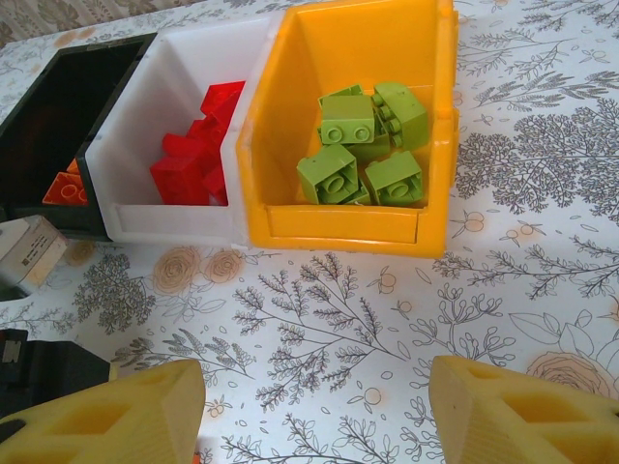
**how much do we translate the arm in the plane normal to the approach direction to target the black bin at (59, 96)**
left by 239 millimeters; up by 38 millimeters

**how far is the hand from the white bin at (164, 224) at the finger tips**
205 millimeters

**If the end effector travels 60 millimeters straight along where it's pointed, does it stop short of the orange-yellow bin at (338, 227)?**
yes

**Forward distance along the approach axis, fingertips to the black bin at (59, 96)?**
308 millimeters

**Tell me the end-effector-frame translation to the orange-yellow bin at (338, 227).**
right by 15 millimeters; down by 20 millimeters; forward by 133 millimeters

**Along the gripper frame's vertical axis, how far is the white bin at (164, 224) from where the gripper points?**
down by 36 millimeters

